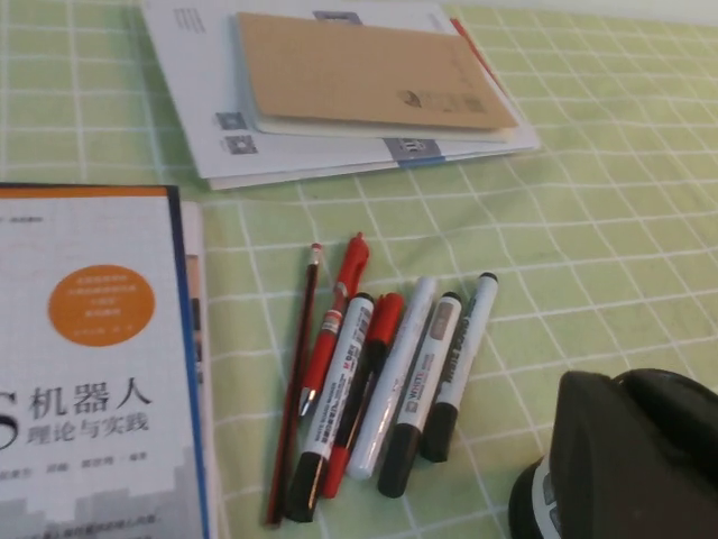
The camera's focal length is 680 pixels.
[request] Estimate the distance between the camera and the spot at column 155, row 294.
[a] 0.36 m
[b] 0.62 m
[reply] [a] 0.36 m
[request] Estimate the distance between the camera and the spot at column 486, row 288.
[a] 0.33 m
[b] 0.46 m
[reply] [b] 0.46 m
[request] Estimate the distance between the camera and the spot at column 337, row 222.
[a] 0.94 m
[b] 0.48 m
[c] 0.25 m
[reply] [b] 0.48 m
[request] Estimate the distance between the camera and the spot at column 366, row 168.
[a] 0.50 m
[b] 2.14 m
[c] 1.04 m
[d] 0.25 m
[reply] [a] 0.50 m
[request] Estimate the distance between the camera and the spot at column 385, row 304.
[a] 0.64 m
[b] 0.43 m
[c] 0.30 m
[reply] [b] 0.43 m
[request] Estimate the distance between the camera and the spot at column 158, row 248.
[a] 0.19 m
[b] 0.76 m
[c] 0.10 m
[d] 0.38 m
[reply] [d] 0.38 m
